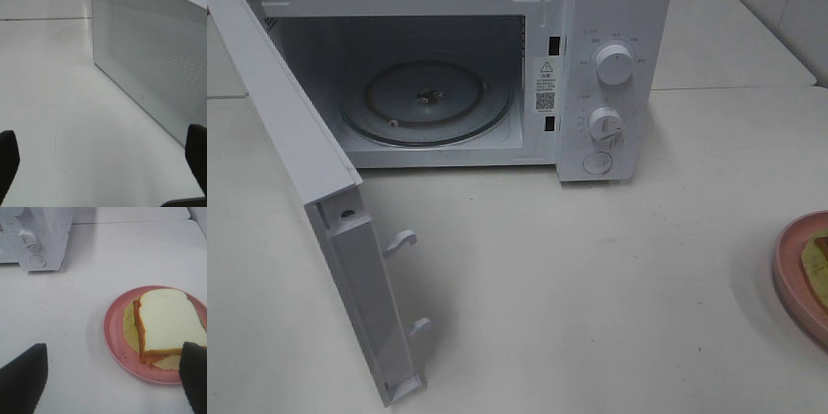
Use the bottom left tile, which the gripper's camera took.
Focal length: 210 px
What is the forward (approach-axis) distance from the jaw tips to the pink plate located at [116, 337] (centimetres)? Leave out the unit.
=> 25.3
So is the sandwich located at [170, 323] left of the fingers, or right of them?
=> right
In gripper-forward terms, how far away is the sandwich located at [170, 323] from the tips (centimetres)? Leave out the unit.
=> 22.7
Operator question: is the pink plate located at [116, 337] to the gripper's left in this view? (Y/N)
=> N.
